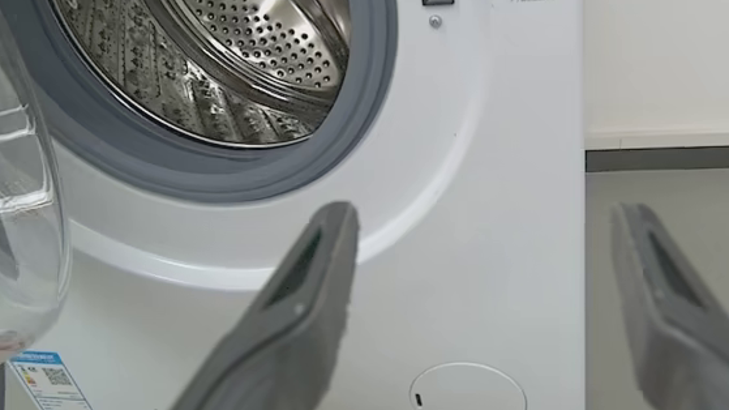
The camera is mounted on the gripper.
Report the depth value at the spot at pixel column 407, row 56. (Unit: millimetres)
roughly 469 millimetres

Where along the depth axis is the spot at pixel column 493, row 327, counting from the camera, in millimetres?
roughly 565 millimetres

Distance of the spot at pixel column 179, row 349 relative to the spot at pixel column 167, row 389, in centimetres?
roughly 7.1 centimetres

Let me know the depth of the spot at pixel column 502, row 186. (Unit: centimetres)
roughly 48.3 centimetres

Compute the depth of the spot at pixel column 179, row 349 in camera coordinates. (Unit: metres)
roughly 0.675 metres

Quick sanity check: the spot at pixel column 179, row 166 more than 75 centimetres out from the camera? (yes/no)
no

